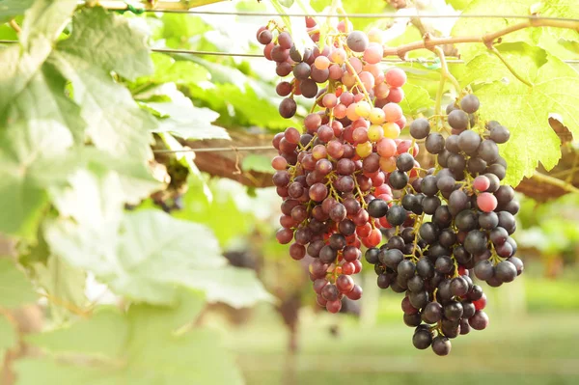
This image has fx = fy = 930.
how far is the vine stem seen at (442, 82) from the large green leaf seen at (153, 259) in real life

31.5 centimetres.

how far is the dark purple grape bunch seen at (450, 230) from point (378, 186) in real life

8.8 centimetres.

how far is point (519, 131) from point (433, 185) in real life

13.7 centimetres.

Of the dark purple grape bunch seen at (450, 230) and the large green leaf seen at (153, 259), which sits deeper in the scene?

The dark purple grape bunch.

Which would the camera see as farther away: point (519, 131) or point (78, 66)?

Point (519, 131).

